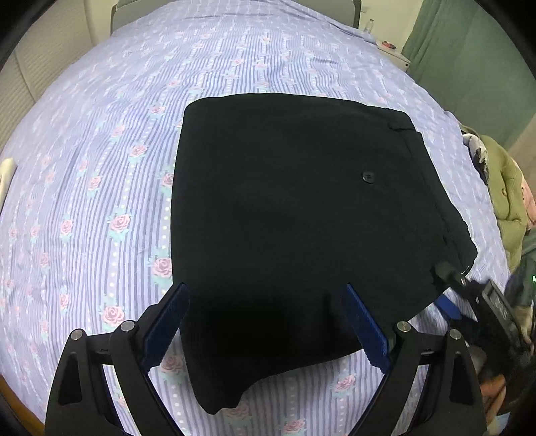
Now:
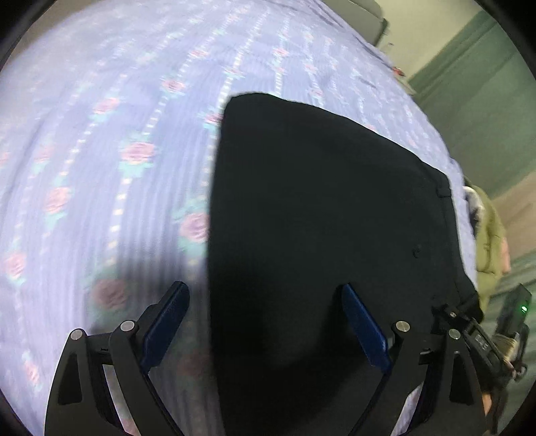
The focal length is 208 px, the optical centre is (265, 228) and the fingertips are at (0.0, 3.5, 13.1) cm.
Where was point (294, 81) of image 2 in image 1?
[243, 81]
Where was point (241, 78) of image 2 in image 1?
[201, 93]
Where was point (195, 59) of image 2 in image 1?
[170, 88]
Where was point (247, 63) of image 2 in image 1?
[207, 79]
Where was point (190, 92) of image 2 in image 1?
[167, 111]
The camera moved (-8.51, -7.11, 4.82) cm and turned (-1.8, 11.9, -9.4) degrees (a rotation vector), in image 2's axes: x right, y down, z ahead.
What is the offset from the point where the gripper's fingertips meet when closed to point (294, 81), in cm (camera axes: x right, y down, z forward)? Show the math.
In image 1: (243, 81)
Lens distortion: too large to triangulate
Depth by eye ≈ 20.8 cm
Right of the camera ≈ 3.6 cm
Down from the camera ≈ -18.2 cm
Offset = (right, down, depth) − fingertips = (3.6, -18.2, 20.8) − (0.0, 3.5, 13.1) = (3.6, -21.7, 7.7) cm
Would the fingertips close on that exact spot? no
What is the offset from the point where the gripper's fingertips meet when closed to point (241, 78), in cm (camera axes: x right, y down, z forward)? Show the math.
In image 1: (201, 93)
Lens distortion: too large to triangulate
Depth by eye ≈ 17.5 cm
Right of the camera ≈ -2.5 cm
Down from the camera ≈ -15.7 cm
Offset = (right, down, depth) − fingertips = (-2.5, -15.7, 17.5) − (0.0, 3.5, 13.1) = (-2.5, -19.2, 4.4) cm
Would the fingertips close on that exact spot? no
